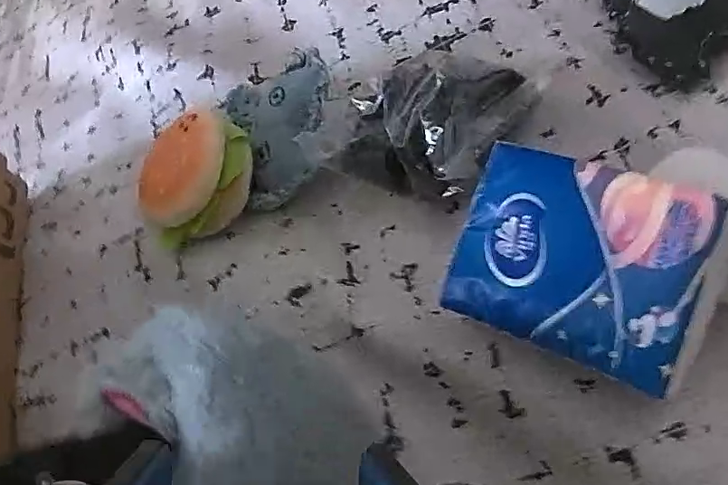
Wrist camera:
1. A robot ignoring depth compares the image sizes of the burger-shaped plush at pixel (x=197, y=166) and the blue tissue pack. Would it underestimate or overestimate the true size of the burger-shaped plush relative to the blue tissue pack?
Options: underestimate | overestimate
underestimate
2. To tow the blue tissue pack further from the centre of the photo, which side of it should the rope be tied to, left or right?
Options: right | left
right
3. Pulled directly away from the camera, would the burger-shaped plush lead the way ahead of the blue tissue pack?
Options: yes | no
yes
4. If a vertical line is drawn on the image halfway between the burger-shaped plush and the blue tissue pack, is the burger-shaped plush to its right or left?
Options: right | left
left
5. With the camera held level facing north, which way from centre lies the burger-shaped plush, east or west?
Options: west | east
west
